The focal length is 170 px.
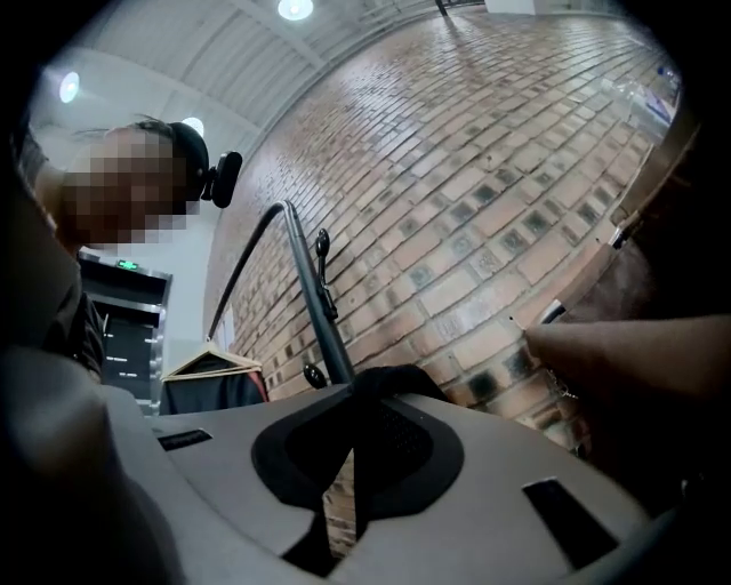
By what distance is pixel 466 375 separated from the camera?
278mm

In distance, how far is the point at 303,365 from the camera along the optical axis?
0.520 metres

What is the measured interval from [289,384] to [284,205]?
57.1cm

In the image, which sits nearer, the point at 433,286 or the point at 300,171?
the point at 433,286

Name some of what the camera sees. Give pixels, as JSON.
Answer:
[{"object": "dark garment", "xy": [210, 367]}]

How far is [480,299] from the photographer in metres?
0.292

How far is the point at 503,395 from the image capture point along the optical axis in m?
0.233

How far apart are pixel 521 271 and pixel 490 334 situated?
0.131 metres

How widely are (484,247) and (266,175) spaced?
180.5 centimetres

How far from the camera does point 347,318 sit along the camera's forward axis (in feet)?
1.498

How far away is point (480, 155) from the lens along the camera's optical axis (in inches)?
12.75

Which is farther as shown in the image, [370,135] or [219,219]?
[219,219]

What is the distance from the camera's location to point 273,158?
4.443 ft

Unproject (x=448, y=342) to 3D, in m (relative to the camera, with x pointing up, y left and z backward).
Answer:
(-0.099, -0.159, -0.310)

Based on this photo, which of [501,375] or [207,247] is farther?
[207,247]

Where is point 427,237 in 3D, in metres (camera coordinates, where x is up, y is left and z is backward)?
(0.124, -0.140, -0.373)

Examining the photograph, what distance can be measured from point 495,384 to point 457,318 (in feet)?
0.469

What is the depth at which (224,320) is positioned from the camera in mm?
1116
